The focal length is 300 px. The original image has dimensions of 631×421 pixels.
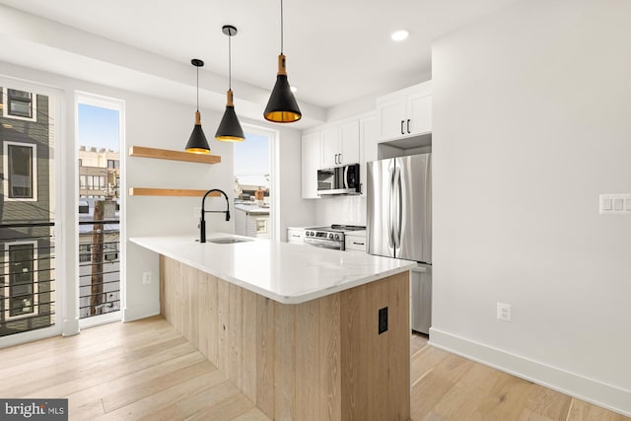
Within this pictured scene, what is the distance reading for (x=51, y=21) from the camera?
90.3 inches

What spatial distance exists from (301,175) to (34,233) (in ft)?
10.4

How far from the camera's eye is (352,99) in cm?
407

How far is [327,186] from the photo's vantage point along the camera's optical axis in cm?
426

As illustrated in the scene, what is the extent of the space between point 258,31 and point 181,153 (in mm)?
1591

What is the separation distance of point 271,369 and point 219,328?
0.71m

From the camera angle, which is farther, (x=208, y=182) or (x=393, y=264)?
(x=208, y=182)

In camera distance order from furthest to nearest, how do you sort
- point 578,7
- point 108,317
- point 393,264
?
point 108,317 → point 578,7 → point 393,264

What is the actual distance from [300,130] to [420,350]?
137 inches

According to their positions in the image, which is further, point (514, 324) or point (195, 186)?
point (195, 186)

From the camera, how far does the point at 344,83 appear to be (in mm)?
3549

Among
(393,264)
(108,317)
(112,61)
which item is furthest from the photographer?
(108,317)

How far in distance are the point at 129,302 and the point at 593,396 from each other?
3901mm

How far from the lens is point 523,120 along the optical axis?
2.13 meters

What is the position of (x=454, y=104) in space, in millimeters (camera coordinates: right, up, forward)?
(1142, 877, 2498)

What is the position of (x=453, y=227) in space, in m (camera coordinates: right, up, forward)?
(1.14, -0.14, 2.52)

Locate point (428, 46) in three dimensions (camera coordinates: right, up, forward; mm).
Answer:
(1020, 1479, 2740)

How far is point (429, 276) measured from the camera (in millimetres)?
2818

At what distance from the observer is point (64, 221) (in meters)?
2.84

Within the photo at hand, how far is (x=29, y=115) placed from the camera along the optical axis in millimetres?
2732

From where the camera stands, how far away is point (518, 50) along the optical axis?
2.15 m

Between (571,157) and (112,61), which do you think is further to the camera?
(112,61)

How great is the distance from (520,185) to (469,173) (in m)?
0.37
